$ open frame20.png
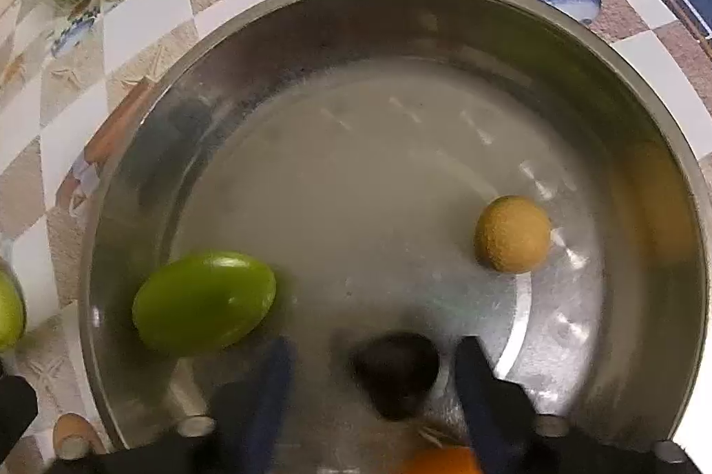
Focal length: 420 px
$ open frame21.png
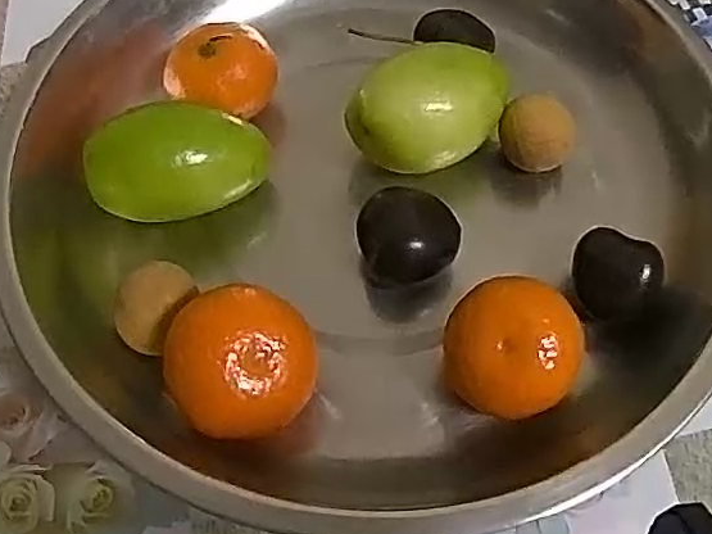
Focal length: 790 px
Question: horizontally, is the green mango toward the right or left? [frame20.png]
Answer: left

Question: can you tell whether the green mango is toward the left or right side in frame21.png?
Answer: left

